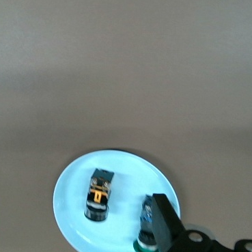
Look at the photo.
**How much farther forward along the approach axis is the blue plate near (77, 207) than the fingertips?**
Something like 9.1 in.

